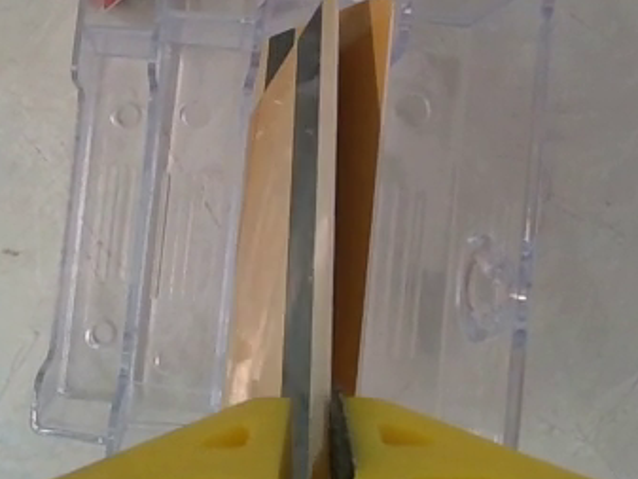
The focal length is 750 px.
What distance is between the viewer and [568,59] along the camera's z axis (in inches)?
8.11

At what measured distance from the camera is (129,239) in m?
0.210

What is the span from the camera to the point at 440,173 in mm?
208

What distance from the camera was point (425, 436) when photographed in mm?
81

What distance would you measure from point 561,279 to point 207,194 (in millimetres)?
101

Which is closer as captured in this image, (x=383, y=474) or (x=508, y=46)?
(x=383, y=474)

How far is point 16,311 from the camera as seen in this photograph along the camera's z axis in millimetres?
211

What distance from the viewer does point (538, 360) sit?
0.210 m

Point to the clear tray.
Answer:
[462, 175]

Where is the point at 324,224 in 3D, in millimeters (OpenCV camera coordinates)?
(1, -2, 90)

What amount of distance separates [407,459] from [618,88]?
164mm

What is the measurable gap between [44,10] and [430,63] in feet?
0.368

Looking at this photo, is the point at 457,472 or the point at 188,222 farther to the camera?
the point at 188,222

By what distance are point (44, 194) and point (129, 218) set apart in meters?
0.026

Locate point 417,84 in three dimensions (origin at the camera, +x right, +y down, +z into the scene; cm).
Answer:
(2.8, -4.4, 20.6)

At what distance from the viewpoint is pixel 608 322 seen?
0.209 metres

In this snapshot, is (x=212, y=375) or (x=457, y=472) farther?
(x=212, y=375)

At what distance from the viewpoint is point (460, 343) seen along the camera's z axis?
210 millimetres
